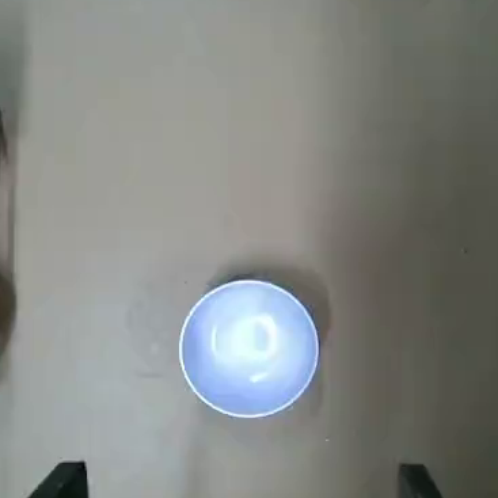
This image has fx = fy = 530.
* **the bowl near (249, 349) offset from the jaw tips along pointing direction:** 0.407 m
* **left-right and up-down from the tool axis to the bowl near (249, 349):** 0.025 m left, 0.052 m down
